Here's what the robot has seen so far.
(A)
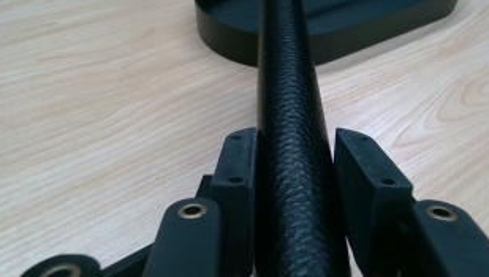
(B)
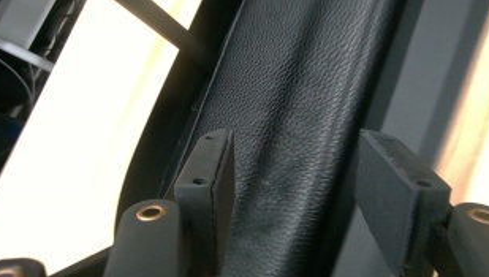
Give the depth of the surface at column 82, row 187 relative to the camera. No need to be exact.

11 in

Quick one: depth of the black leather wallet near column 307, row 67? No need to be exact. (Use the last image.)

7 in

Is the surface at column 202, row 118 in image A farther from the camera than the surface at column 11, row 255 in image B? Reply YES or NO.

NO

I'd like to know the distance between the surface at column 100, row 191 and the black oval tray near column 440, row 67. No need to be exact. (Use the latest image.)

9 in

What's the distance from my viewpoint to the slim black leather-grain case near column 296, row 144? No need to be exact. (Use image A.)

4 in

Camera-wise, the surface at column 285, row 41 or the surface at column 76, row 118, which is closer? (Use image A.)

The surface at column 285, row 41

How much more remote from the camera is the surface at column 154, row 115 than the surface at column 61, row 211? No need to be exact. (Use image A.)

2 in

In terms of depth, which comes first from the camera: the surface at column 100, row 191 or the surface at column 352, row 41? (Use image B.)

The surface at column 352, row 41

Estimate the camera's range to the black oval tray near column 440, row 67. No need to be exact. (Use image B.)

6 in

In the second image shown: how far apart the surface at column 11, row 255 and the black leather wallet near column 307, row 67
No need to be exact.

11 in

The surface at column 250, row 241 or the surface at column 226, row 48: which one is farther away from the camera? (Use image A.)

The surface at column 226, row 48

